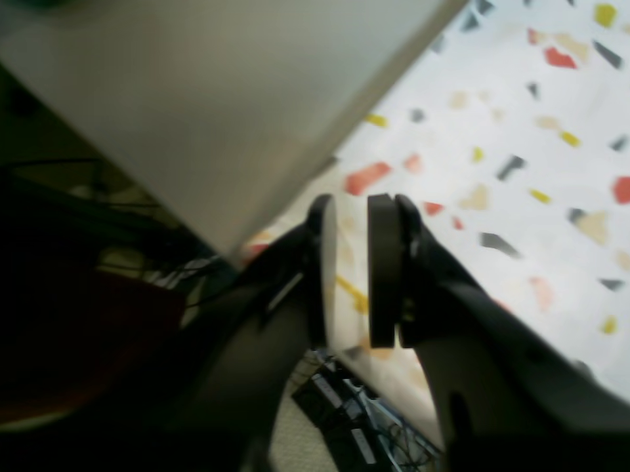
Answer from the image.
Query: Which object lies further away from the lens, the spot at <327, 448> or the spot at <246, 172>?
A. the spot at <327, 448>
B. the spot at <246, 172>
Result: A
